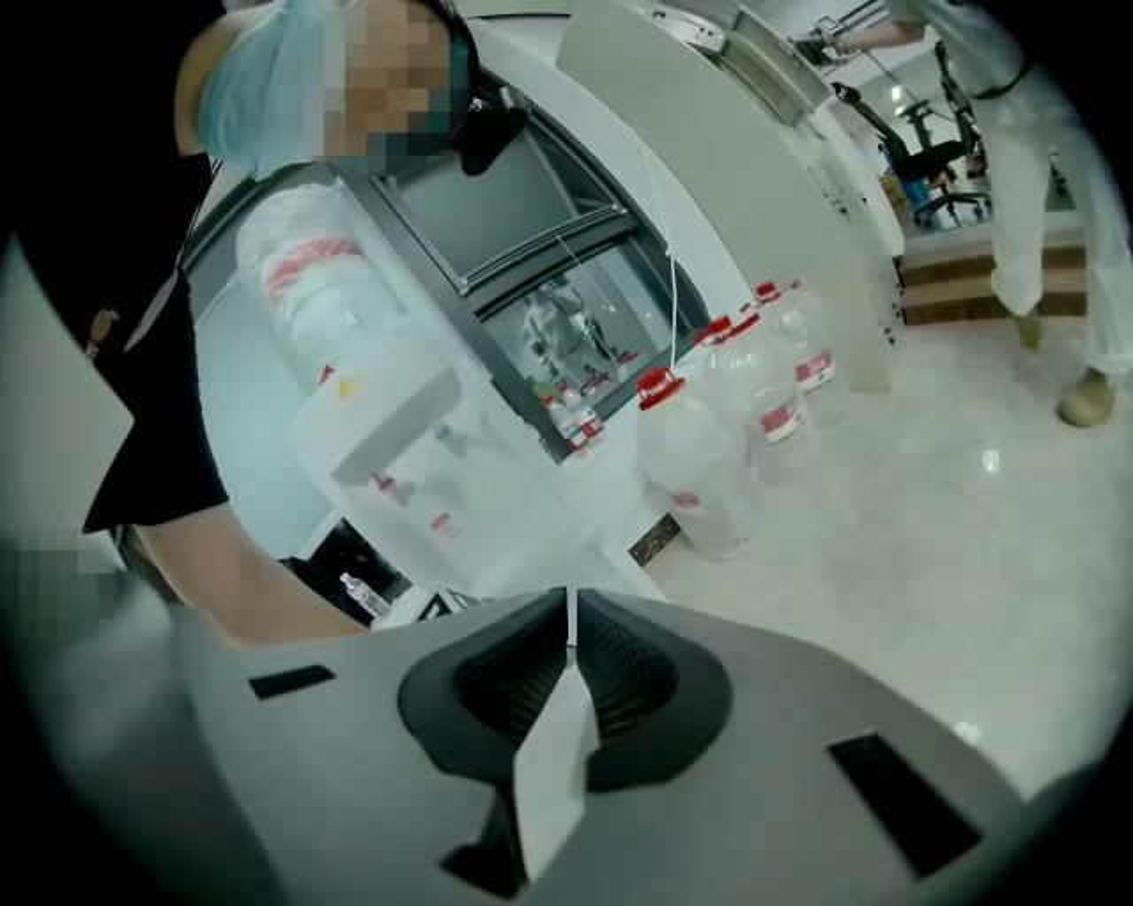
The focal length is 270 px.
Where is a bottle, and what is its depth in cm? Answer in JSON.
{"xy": [691, 448], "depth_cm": 57.2}
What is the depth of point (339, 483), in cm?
34.3
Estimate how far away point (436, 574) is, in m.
0.420
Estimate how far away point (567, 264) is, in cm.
106.6
